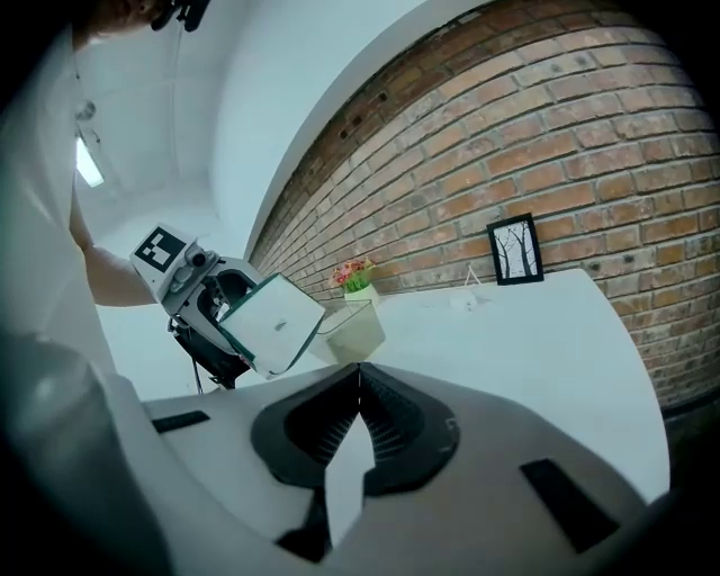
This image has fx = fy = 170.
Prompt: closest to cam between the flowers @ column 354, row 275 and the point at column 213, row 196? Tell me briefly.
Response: Should be the flowers @ column 354, row 275.

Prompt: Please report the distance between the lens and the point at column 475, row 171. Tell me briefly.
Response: It's 32.7 cm away.

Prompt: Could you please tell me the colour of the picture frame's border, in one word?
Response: Black

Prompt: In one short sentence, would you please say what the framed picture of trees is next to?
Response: The framed picture of trees is next to the brick wall.

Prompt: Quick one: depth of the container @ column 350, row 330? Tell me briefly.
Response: Somewhere near 31.0 cm.

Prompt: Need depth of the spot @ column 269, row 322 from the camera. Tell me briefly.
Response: The spot @ column 269, row 322 sits about 14.4 cm away.

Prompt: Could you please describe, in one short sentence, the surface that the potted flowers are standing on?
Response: They are standing on a smooth white tabletop.

